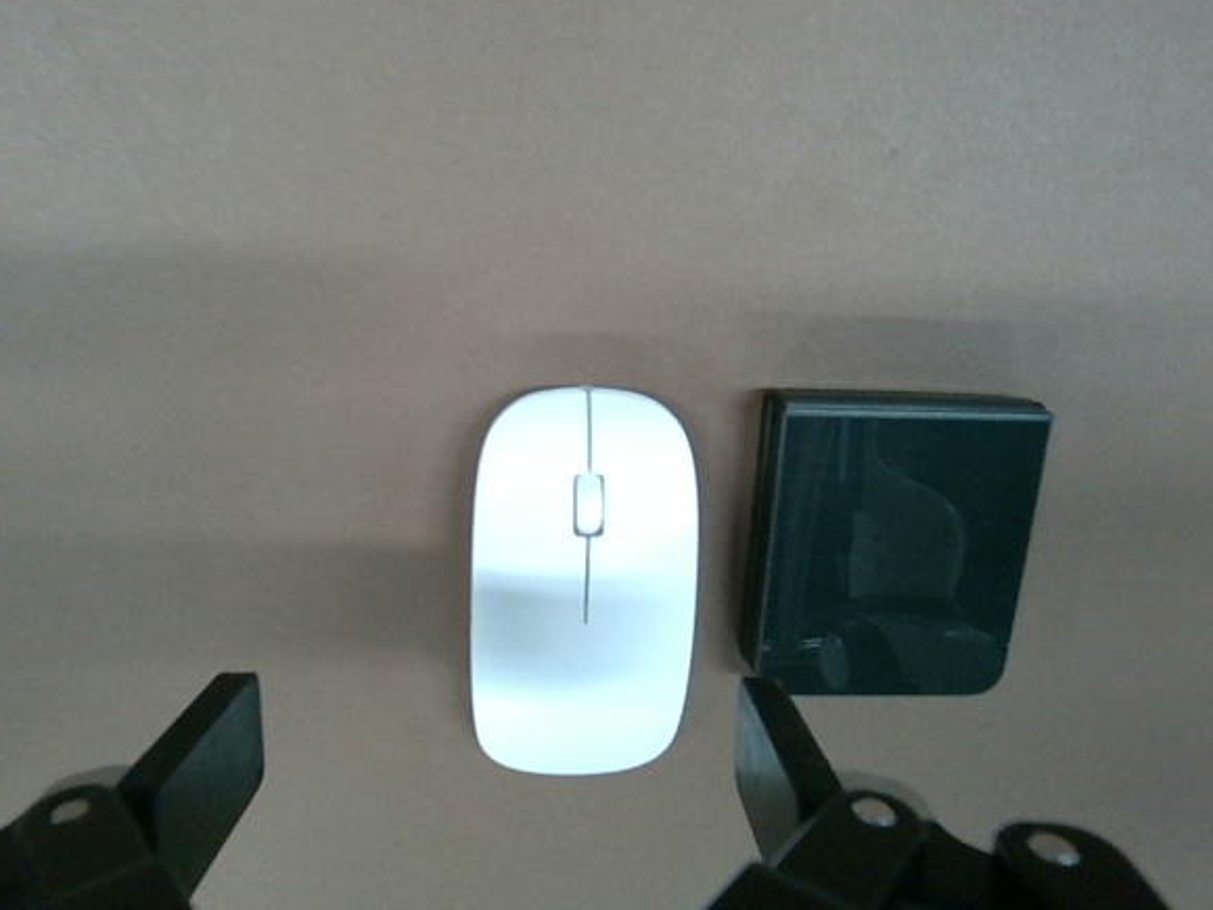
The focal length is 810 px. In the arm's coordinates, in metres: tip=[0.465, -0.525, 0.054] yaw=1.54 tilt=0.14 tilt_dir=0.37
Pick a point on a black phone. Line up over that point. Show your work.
Black phone: at (898, 540)
Spot straight below the gripper: (500, 636)
Gap right in the picture ≈ 0.104 m
Gap up in the picture ≈ 0.017 m
Picture right, in the arm's axes = (cos(yaw), sin(yaw)) = (cos(1.54), sin(1.54)) = (0.031, 1.000)
Picture up, in the arm's axes = (-sin(yaw), cos(yaw)) = (-1.000, 0.031)
Move = gap right × picture right + gap up × picture up = 0.104 × (0.031, 1.000) + 0.017 × (-1.000, 0.031) = (-0.014, 0.105) m
Target = tip + move = (0.465, -0.525) + (-0.014, 0.105) = (0.451, -0.420) m
Distance to move = √((-0.014)² + 0.105²) = 0.106 m
Lined up before moving (within 0.02 m)? 0.106 ≥ 0.02, so no
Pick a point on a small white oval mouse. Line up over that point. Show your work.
Small white oval mouse: at (584, 576)
Spot straight below the gripper: (500, 636)
Gap right in the picture ≈ 0.021 m
Gap up in the picture ≈ 0.016 m
Picture right, in the arm's axes = (cos(yaw), sin(yaw)) = (cos(1.54), sin(1.54)) = (0.031, 1.000)
Picture up, in the arm's axes = (-sin(yaw), cos(yaw)) = (-1.000, 0.031)
Move = gap right × picture right + gap up × picture up = 0.021 × (0.031, 1.000) + 0.016 × (-1.000, 0.031) = (-0.015, 0.021) m
Target = tip + move = (0.465, -0.525) + (-0.015, 0.021) = (0.450, -0.504) m
Distance to move = √((-0.015)² + 0.021²) = 0.026 m
Lined up before moving (within 0.02 m)? 0.026 ≥ 0.02, so no
